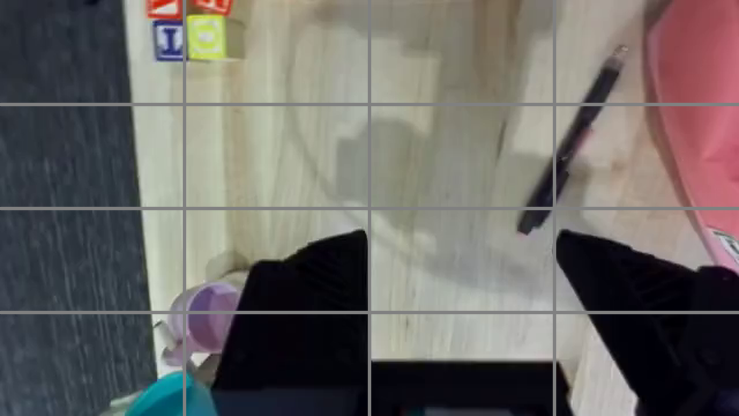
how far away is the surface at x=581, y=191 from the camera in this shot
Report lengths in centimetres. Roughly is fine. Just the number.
31

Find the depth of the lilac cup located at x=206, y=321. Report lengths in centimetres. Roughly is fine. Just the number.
33

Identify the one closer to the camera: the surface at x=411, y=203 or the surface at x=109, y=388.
surface at x=411, y=203

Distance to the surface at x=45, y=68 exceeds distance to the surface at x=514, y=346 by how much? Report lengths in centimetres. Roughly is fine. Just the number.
101

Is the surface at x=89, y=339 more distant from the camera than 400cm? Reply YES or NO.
NO

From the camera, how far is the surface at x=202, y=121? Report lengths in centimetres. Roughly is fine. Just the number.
36

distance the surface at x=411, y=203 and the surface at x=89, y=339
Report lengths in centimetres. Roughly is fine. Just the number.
179

